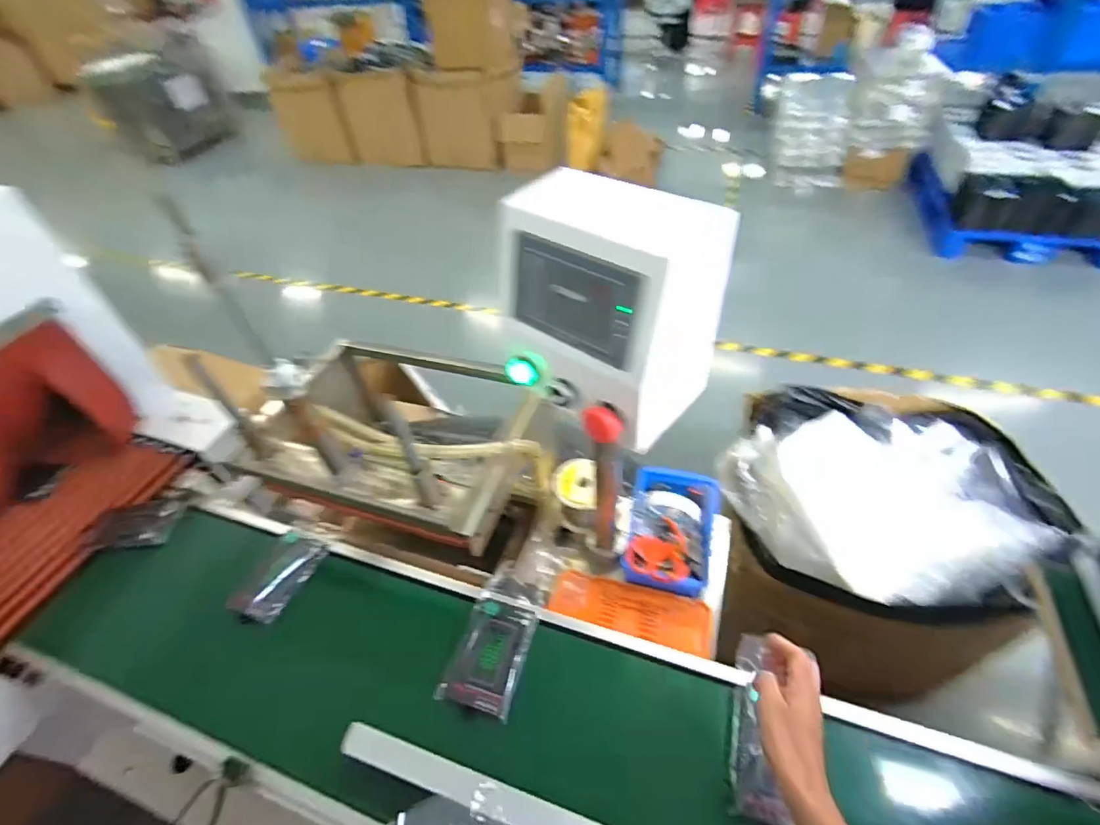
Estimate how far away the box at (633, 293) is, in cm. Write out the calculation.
Edges: (631, 183), (631, 451)
True size ≈ 26.1 cm
Size in the image = 451 - 183 = 268 px
Focal length ≈ 500 px
Depth = focal length × true size / size in the image = 500 × 26.1 / 268 = 48.7 cm
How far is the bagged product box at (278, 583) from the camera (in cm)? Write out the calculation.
Edges: (315, 536), (243, 621)
True size ≈ 17.3 cm
Size in the image = √((315 - 243)² + (621 - 536)²) = 111 px
Depth = focal length × true size / size in the image = 500 × 17.3 / 111 = 77.9 cm
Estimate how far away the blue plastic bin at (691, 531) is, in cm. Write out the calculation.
Edges: (683, 471), (662, 590)
True size ≈ 20.4 cm
Size in the image = √((683 - 662)² + (590 - 471)²) = 121 px
Depth = focal length × true size / size in the image = 500 × 20.4 / 121 = 84.3 cm
